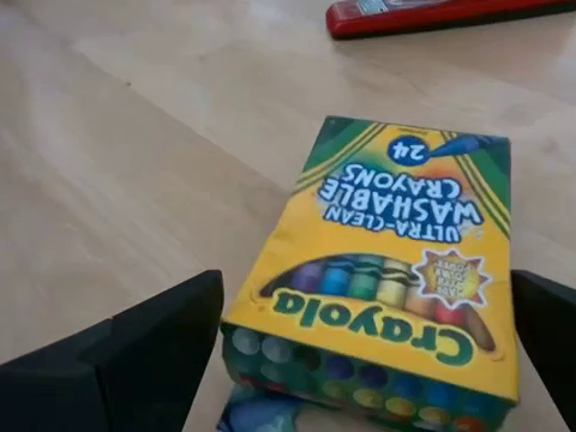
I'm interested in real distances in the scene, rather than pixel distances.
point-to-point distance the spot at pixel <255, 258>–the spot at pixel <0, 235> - 113 mm
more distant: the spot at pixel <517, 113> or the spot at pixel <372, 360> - the spot at pixel <517, 113>
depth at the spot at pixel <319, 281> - 107 mm
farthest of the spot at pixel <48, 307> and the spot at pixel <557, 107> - the spot at pixel <557, 107>
